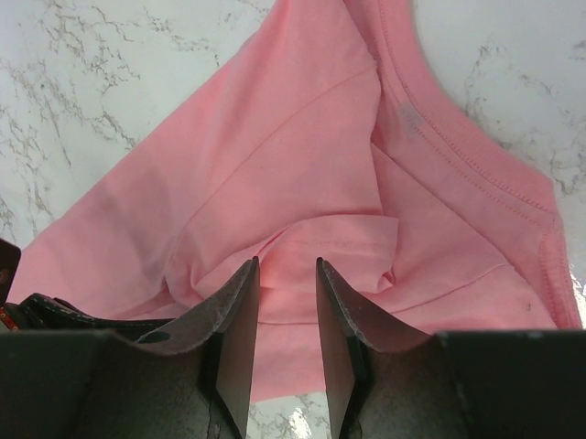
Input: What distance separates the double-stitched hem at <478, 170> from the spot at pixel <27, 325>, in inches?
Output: around 10.1in
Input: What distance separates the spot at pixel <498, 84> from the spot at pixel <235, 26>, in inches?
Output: around 6.9in
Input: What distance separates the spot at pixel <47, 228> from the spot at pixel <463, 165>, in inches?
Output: around 16.1in
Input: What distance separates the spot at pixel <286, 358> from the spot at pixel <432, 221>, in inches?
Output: around 5.3in
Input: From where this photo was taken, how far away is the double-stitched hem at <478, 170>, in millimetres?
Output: around 184mm
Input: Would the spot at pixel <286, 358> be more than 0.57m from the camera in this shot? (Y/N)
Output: N
